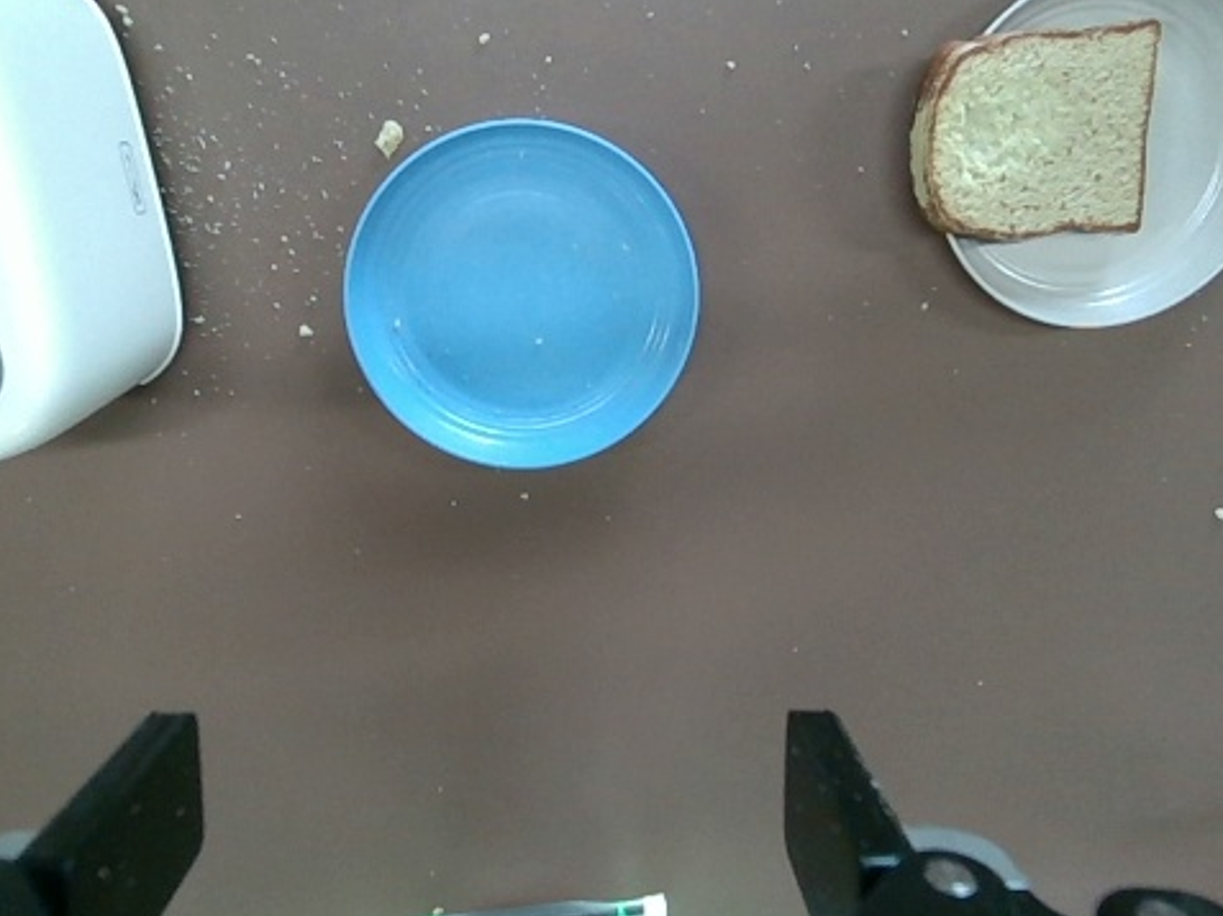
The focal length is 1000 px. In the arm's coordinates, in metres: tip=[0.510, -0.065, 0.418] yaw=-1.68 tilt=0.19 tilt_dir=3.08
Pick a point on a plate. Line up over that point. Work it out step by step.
Plate: at (519, 262)
Going straight down, the gripper lands at: (533, 267)
Offset right in the picture ~ -0.008 m
Offset up in the picture ~ 0.002 m
Picture right, in the arm's axes = (cos(yaw), sin(yaw)) = (cos(-1.68), sin(-1.68)) = (-0.109, -0.994)
Picture up, in the arm's axes = (-sin(yaw), cos(yaw)) = (0.994, -0.109)
Move = offset right * picture right + offset up * picture up = -0.008 * (-0.109, -0.994) + 0.002 * (0.994, -0.109) = (0.003, 0.008) m
New position = tip + move = (0.510, -0.065) + (0.003, 0.008) = (0.513, -0.057) m
Distance to move = sqrt(0.003**2 + 0.008**2) = 0.009 m
Lined up already (within 0.02 m)? 0.009 < 0.02, so yes
